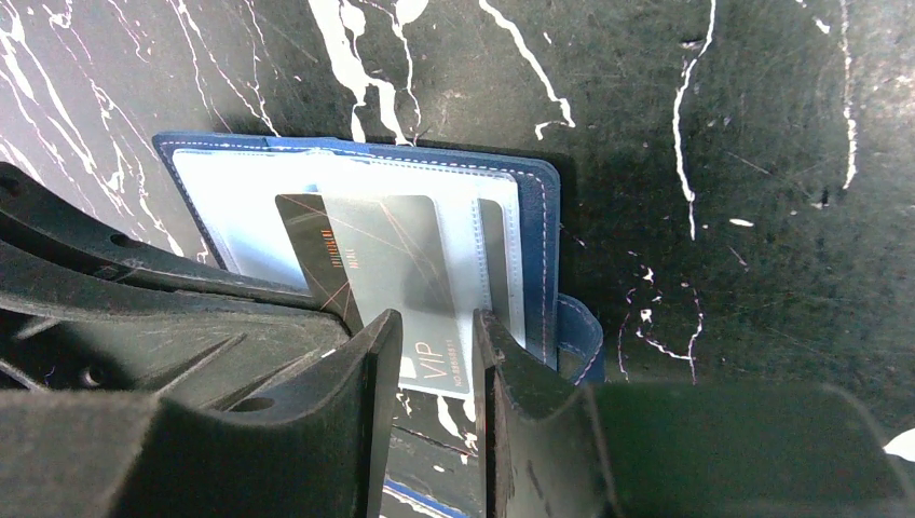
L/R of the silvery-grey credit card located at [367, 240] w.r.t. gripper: left
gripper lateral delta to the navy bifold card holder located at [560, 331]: 39 mm right
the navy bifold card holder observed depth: 144 mm
